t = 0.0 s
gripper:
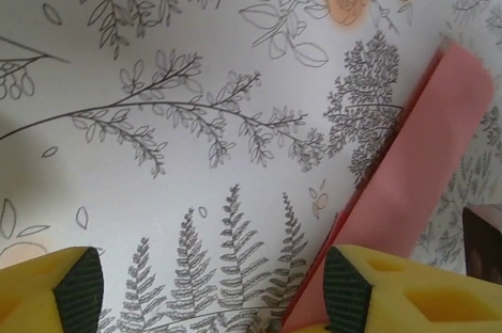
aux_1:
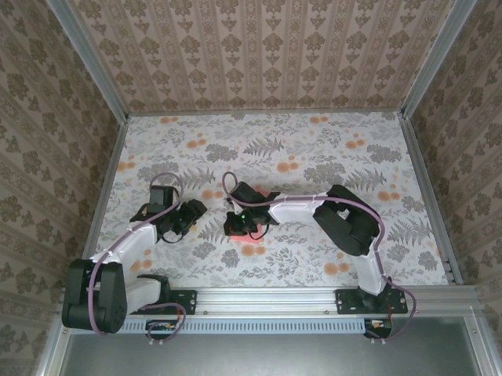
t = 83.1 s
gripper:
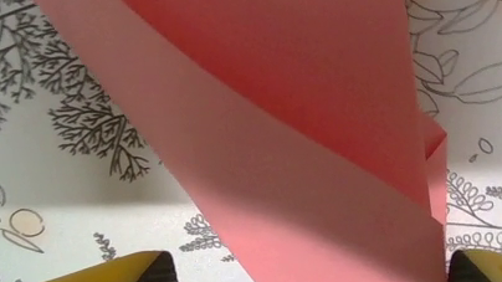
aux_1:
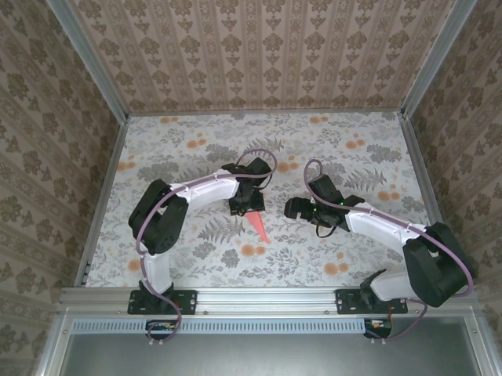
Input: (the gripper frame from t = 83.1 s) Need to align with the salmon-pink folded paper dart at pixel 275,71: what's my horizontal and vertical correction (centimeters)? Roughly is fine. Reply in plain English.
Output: The planar move that aligns the end effector with the salmon-pink folded paper dart at pixel 275,71 is 1 centimetre to the left and 3 centimetres up.
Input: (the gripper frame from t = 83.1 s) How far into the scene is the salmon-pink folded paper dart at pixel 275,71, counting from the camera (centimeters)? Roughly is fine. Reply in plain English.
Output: From the look of it, the salmon-pink folded paper dart at pixel 275,71 is 10 centimetres from the camera.
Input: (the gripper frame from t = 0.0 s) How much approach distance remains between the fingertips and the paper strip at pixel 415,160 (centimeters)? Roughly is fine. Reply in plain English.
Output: Only counting the approach direction, the paper strip at pixel 415,160 is forward of the fingertip plane by 12 centimetres.
